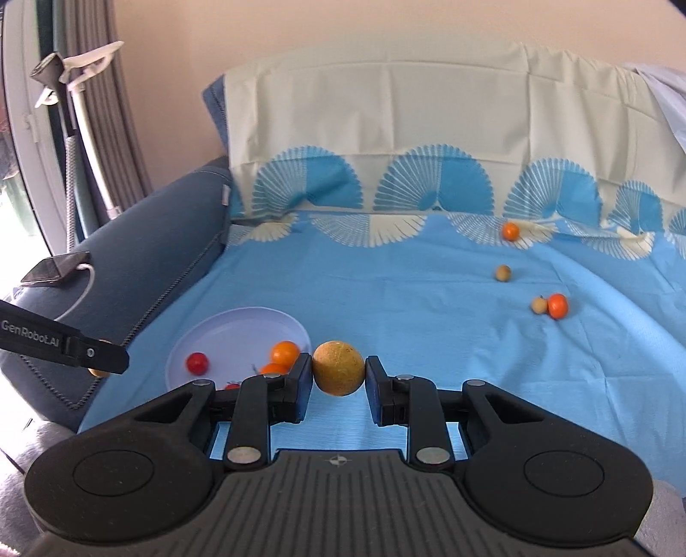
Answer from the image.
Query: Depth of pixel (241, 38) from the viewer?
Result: about 0.656 m
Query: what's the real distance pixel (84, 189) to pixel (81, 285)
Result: about 0.596 m
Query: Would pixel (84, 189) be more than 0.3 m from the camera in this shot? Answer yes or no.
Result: yes
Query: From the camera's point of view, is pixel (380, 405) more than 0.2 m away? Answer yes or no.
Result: no
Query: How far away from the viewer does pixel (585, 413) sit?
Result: about 0.265 m
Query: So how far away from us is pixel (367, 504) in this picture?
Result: about 0.045 m
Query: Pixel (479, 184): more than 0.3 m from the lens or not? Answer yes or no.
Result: yes
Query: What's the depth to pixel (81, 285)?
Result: about 0.338 m
